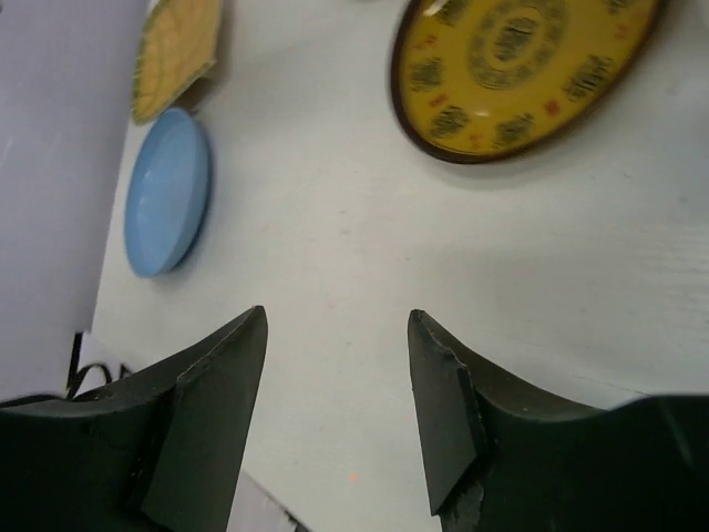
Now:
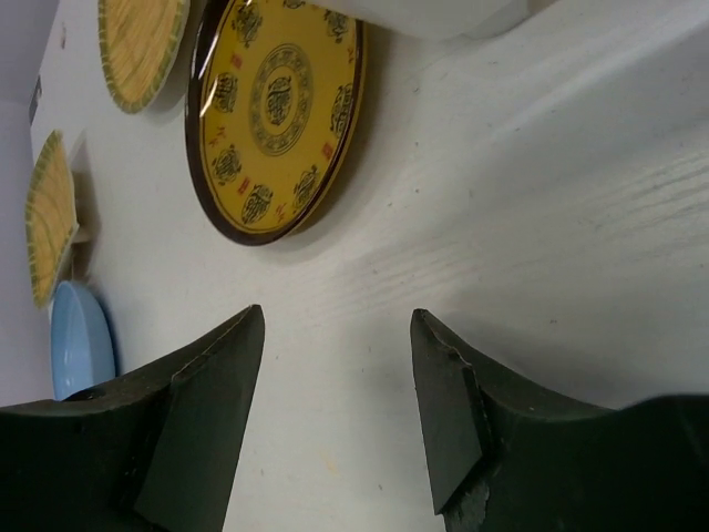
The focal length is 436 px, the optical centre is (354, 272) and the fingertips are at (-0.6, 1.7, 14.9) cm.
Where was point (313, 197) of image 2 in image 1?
[523, 145]
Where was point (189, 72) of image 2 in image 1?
out of view
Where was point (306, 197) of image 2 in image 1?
[512, 140]
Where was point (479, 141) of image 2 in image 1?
out of view
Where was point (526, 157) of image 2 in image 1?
out of view
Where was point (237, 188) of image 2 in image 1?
[429, 100]
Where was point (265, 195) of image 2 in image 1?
[460, 119]
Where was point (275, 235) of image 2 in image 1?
[464, 159]
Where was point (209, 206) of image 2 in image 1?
[396, 105]
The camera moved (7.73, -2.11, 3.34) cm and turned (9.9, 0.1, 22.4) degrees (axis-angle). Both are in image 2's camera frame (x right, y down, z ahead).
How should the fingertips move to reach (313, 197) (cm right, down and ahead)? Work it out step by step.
Same point in image 1: (523, 145)
Lens distortion: small
Without the rotation = (523, 145) rotated by (-9.9, -0.1, -22.4) degrees = (470, 170)
Disparity in x = 470 - 313 = 157 px
Pixels from centre = 470 - 354 = 116 px
Depth = (focal length * move right - pixels from centre * move ahead) / disparity = (436 * 7.73 - 116 * 3.34) / 157 = (3370.28 - 387.44) / 157 = 2982.84 / 157 = 19.0 cm
Right of the camera = (x - centre x) * depth / focal length = (313 - 354) * 19.0 / 436 = -1.8 cm
Down from the camera = (y - centre y) * depth / focal length = (197 - 272) * 19.0 / 436 = -3.3 cm
From the fingertips = (right, down, depth) - fingertips = (-1.8, -3.3, 19.0) - (-0.6, 1.7, 14.9) = (-1.2, -5.0, 4.1) cm
Would closing now pinch that exact spot? no
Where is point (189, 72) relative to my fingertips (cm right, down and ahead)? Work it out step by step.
Same point in image 1: out of view, so can't triangulate
Estimated depth ~ 26.0 cm
Right of the camera ~ -10.0 cm
Down from the camera ~ -12.1 cm
From the fingertips = (right, down, depth) - fingertips = (-10.0, -12.1, 26.0) - (-0.6, 1.7, 14.9) = (-9.4, -13.8, 11.1) cm
Would closing now pinch that exact spot? no
